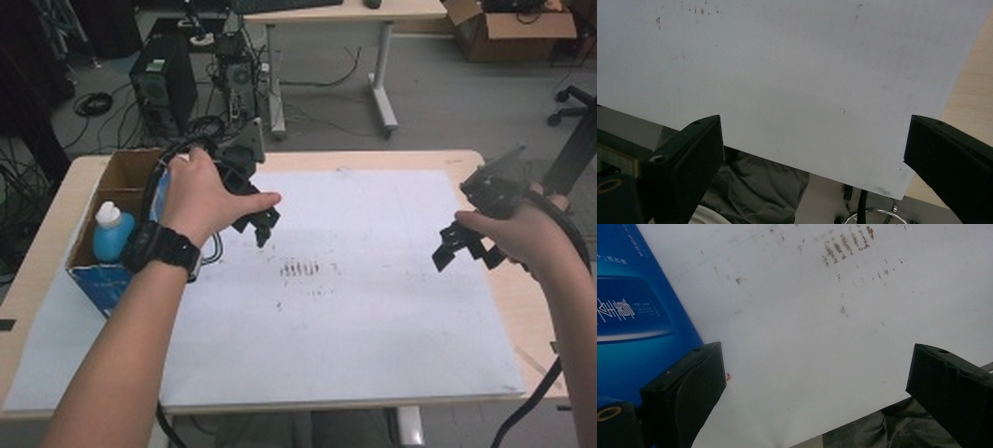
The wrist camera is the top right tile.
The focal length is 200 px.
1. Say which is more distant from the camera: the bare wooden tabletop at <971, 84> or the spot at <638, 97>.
spot at <638, 97>
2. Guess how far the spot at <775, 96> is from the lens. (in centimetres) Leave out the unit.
26.8
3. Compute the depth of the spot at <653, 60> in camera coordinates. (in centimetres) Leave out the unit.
30.6
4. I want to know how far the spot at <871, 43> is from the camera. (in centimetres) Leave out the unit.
22.2
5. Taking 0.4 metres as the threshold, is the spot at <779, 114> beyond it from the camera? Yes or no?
No.
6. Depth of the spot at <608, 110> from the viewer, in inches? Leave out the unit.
51.1
